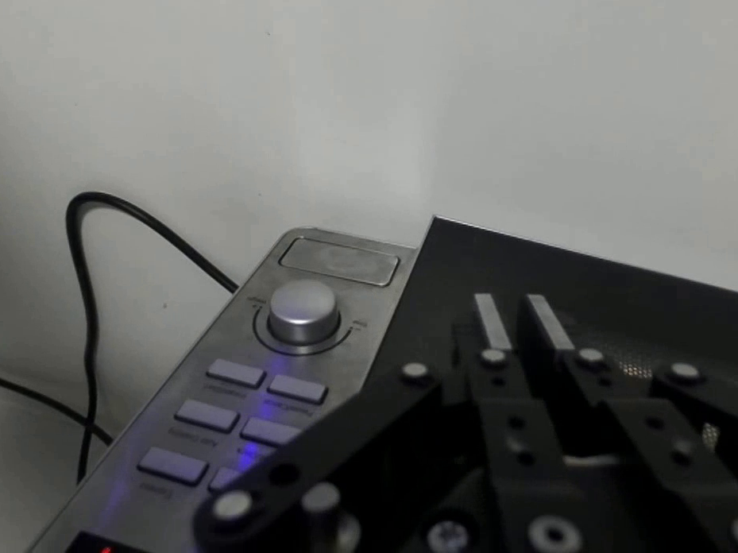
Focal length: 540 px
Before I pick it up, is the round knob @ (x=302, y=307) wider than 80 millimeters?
No
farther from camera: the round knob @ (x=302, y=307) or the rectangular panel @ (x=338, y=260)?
rectangular panel
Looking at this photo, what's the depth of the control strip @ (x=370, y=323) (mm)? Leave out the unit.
251
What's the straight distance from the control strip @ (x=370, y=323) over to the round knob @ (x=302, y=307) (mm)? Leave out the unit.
33
